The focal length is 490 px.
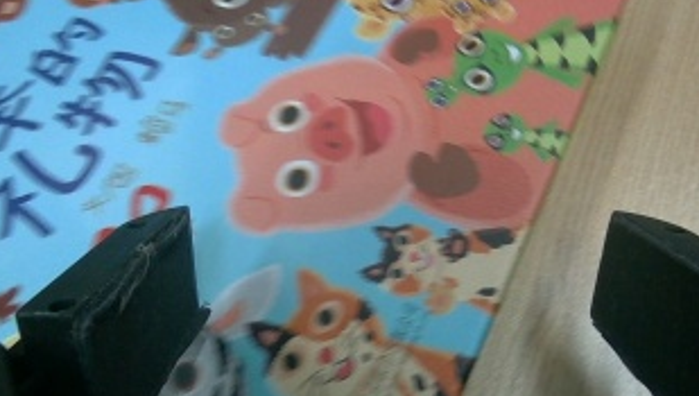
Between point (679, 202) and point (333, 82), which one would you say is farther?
point (333, 82)

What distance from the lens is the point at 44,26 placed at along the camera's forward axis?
18.7 centimetres

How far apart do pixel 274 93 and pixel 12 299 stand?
97 mm

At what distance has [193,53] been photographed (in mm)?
174

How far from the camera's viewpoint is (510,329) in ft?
0.397

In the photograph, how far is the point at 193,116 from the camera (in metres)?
0.160

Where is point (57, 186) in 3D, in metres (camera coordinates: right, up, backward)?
(-0.090, 0.003, -0.150)

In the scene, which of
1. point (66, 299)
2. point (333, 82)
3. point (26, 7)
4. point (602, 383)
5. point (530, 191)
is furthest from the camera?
point (26, 7)

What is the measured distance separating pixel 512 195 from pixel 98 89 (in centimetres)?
14.0

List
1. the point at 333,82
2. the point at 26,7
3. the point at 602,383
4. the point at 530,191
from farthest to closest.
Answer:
1. the point at 26,7
2. the point at 333,82
3. the point at 530,191
4. the point at 602,383

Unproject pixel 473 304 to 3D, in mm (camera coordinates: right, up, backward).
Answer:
(32, -27, -124)

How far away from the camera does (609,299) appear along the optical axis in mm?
89

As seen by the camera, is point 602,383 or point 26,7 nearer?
point 602,383

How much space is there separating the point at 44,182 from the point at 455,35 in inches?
5.56

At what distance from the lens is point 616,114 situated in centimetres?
14.8

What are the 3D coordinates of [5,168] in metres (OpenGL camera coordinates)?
(-0.110, 0.009, -0.156)

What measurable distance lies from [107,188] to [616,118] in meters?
0.155

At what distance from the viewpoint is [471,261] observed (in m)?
0.129

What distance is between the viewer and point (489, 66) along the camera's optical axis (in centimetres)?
16.0

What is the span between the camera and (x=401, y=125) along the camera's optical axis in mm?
152

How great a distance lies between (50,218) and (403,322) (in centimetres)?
10.8

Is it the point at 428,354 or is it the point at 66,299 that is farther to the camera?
the point at 428,354

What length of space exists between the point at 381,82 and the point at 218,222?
6.8cm
